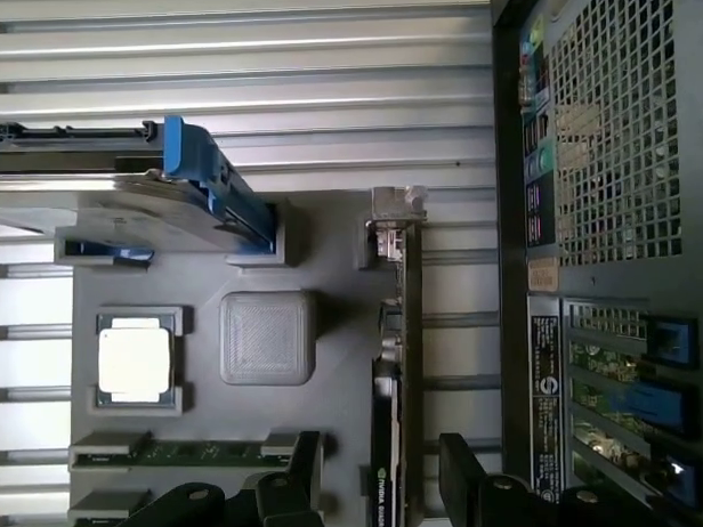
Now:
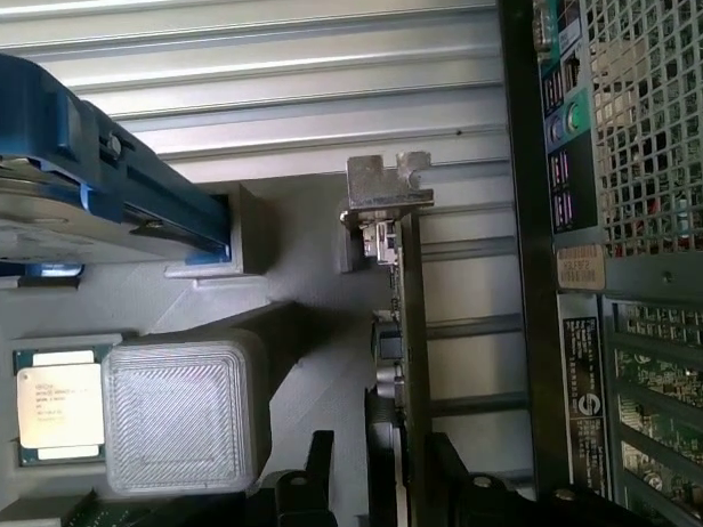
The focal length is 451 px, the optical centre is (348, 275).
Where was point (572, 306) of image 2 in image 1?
[539, 306]
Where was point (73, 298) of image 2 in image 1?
[143, 277]
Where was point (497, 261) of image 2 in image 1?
[482, 268]
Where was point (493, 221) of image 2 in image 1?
[480, 236]
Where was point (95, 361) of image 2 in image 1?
[160, 326]
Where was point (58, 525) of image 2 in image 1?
[127, 451]
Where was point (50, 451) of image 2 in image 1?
[121, 395]
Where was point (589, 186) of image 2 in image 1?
[551, 212]
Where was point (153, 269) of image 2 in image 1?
[209, 258]
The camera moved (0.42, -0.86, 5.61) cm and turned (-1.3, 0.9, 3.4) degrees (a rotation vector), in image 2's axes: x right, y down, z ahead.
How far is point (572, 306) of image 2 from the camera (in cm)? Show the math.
In image 1: (539, 306)
Lens distortion: small
Without the rotation = (539, 306) rotated by (1.3, -0.9, -3.4) degrees = (532, 284)
Parallax in x = 532 − 572 = -40 px
Pixels from centre = 532 − 348 = 184 px
Depth = (focal length × move right − pixels from centre × move ahead) ÷ parallax = (451 × 0.42 − 184 × 5.61) ÷ (-40) = (189.42 − 1032.24) ÷ (-40) = -842.82 ÷ (-40) = 21.1 cm
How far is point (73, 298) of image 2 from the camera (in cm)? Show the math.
In image 1: (143, 277)
Lens distortion: small
Without the rotation = (143, 277) rotated by (1.3, -0.9, -3.4) degrees = (135, 279)
Parallax in x = 135 − 73 = 62 px
Pixels from centre = 135 − 348 = -213 px
Depth = (focal length × move right − pixels from centre × move ahead) ÷ parallax = (451 × 0.42 − (-213) × 5.61) ÷ 62 = (189.42 − (-1194.93)) ÷ 62 = 1384.35 ÷ 62 = 22.3 cm
